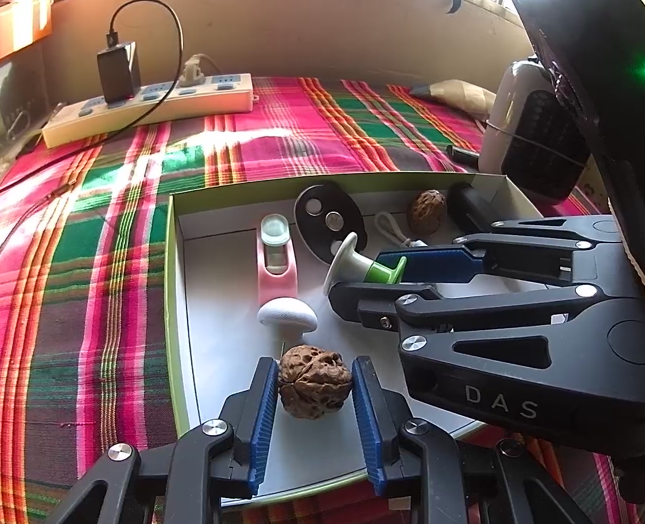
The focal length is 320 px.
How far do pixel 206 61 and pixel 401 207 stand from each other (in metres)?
0.406

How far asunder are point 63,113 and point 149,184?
0.733 ft

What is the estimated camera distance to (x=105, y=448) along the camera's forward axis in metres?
0.095

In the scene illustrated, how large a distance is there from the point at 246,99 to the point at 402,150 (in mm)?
167

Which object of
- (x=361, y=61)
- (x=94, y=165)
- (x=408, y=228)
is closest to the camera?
(x=408, y=228)

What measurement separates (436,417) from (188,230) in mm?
161

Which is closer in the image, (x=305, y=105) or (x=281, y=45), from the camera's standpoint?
(x=305, y=105)

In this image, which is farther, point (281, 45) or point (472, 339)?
point (281, 45)

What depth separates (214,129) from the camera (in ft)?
0.888

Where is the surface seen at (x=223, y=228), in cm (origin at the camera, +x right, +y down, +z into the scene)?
(-5.7, -2.0, 17.5)

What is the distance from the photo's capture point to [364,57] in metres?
0.457

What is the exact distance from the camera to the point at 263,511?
0.092 meters

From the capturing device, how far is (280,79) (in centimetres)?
39.1

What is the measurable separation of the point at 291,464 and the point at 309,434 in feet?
0.049

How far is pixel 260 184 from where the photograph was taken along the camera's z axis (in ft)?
0.537

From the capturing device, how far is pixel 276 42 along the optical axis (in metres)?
0.412

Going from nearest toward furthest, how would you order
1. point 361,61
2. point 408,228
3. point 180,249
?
point 180,249
point 408,228
point 361,61

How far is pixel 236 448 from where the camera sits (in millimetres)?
68

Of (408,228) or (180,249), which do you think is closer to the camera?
(180,249)

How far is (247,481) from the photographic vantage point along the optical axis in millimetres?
59

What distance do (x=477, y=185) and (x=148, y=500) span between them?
0.255 metres

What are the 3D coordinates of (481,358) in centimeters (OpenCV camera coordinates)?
(4.3, 2.5, 7.5)

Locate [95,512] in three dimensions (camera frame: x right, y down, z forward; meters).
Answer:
(-0.051, 0.055, 0.041)
